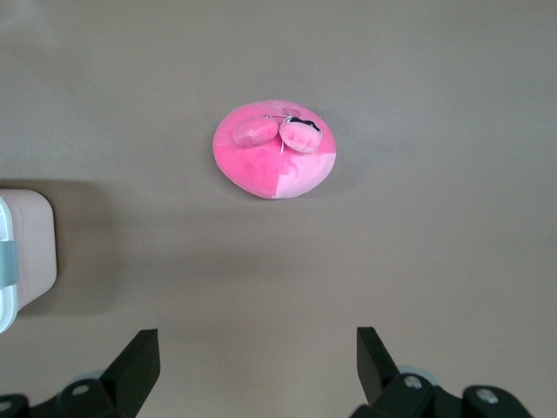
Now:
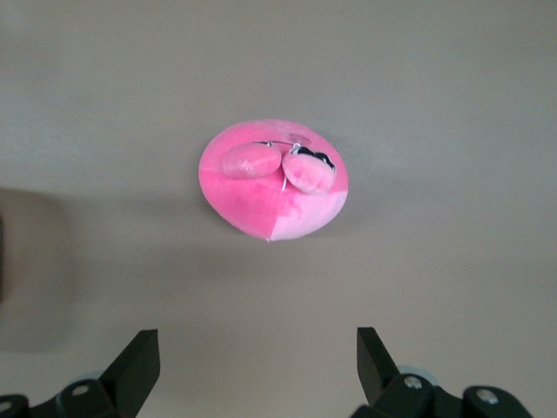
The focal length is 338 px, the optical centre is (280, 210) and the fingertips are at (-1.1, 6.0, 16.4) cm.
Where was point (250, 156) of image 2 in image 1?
[253, 125]
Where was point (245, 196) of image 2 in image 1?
[252, 161]
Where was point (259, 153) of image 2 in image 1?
[260, 123]
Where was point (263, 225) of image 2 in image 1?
[268, 183]
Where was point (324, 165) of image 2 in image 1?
[311, 129]
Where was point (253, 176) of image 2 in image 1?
[257, 142]
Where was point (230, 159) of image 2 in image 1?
[238, 130]
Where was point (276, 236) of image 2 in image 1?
[280, 193]
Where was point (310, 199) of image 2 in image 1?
[304, 159]
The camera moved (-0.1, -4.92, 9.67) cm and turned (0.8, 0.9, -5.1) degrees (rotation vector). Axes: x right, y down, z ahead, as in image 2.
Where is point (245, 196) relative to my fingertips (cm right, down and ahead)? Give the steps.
In image 1: (252, 161)
Lens distortion: small
Corrected for the turn = (252, 161) rotated by (-0.8, -0.9, 5.1) degrees = (251, 163)
Parallax in y = 163 - 196 = -33 px
Pixels from centre = 163 - 210 = -47 px
Depth = (focal length * move down - pixels from centre * move ahead) / parallax = (338 * (-4.92) - (-47) * 9.67) / (-33) = (-1662.96 - (-454.49)) / (-33) = -1208.47 / (-33) = 36.6 cm
Right of the camera = (x - centre x) * depth / focal length = (245 - 280) * 36.6 / 338 = -3.8 cm
Down from the camera = (y - centre y) * depth / focal length = (196 - 210) * 36.6 / 338 = -1.5 cm
Offset = (right, down, depth) - fingertips = (-3.8, -1.5, 36.6) - (-1.1, 6.0, 16.4) = (-2.7, -7.5, 20.2) cm
If I closed now, would that point be between the fingertips? no
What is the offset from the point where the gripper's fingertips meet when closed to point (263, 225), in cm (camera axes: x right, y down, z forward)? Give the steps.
In image 1: (268, 183)
Lens distortion: small
Corrected for the turn = (268, 183) rotated by (-0.8, -0.9, 5.1) degrees = (265, 187)
Parallax in y = 187 - 225 = -38 px
Pixels from centre = 187 - 210 = -23 px
Depth = (focal length * move down - pixels from centre * move ahead) / parallax = (338 * (-4.92) - (-23) * 9.67) / (-38) = (-1662.96 - (-222.41)) / (-38) = -1440.55 / (-38) = 37.9 cm
Right of the camera = (x - centre x) * depth / focal length = (263 - 280) * 37.9 / 338 = -1.9 cm
Down from the camera = (y - centre y) * depth / focal length = (225 - 210) * 37.9 / 338 = 1.7 cm
Offset = (right, down, depth) - fingertips = (-1.9, 1.7, 37.9) - (-1.1, 6.0, 16.4) = (-0.8, -4.3, 21.5) cm
If I closed now, would that point be between the fingertips? no
